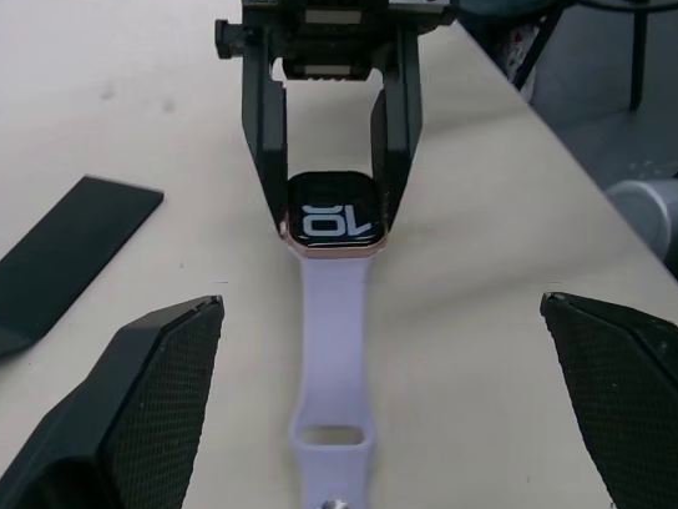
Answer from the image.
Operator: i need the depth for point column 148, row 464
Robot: 6.7 cm
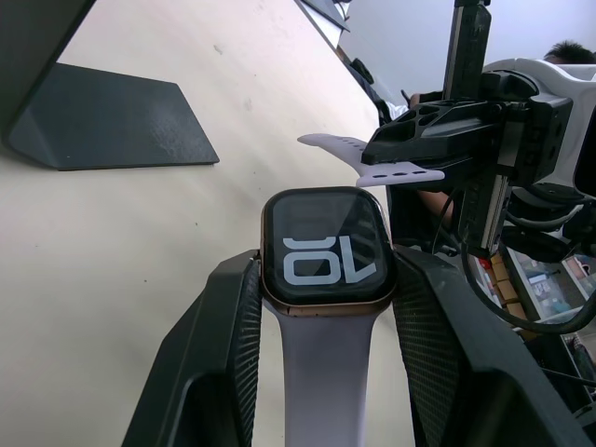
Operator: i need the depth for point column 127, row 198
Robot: 17.0 cm
